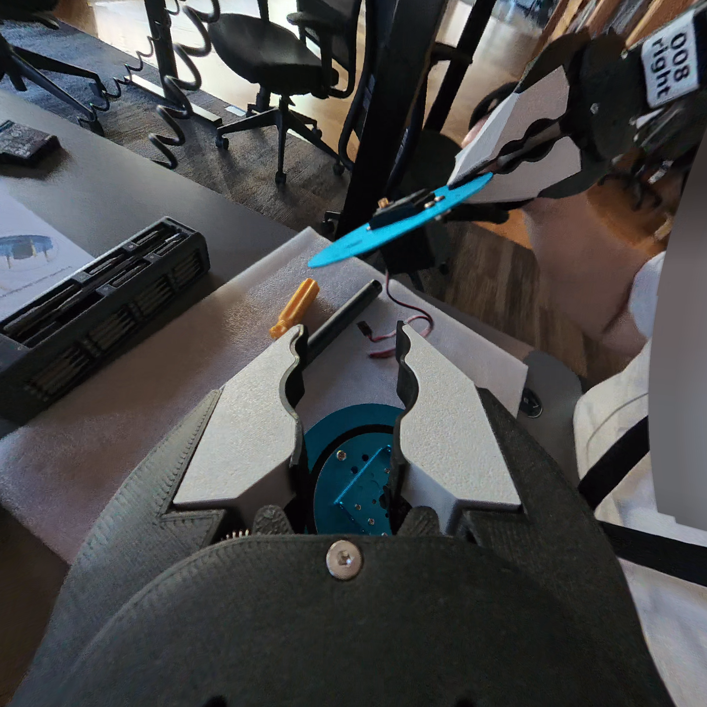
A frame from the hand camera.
In this picture, how far from the camera is point (479, 301)? Tell me briefly.
Answer: It's about 1490 millimeters away.
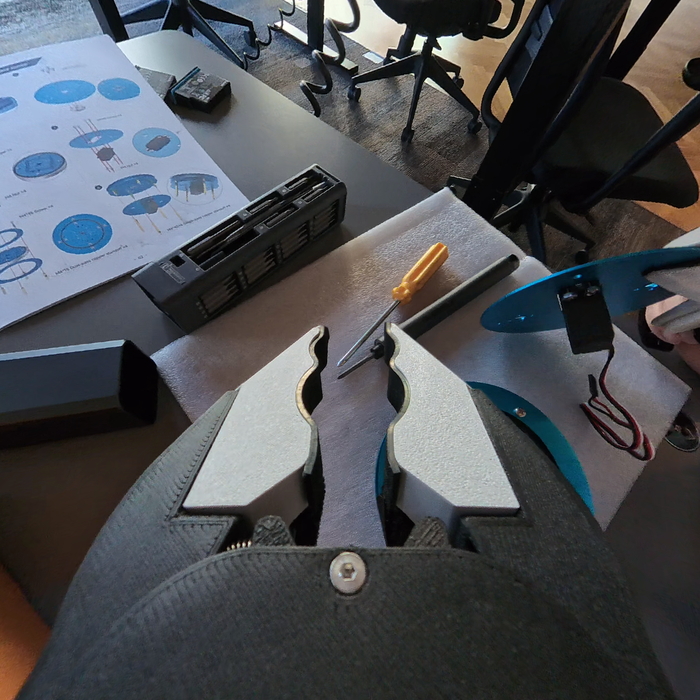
In this picture, how far from the camera is the small black servo seen at (587, 323)? Tell me briefly.
Answer: It's about 166 millimeters away.
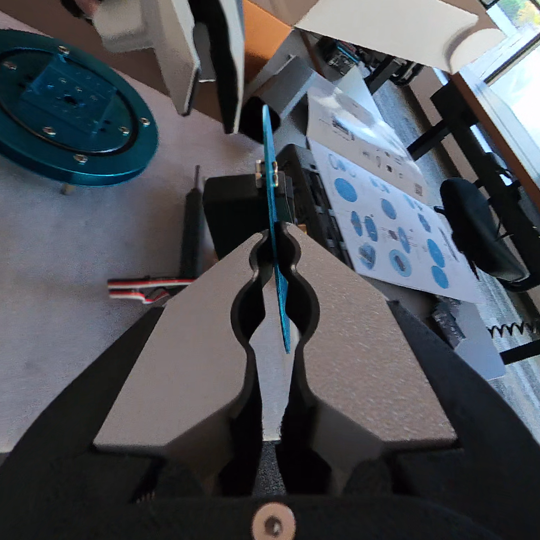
In this picture, how far from the camera is the printed instruction sheet seen at (390, 219)? Tell me briefly.
Answer: It's about 527 millimeters away.
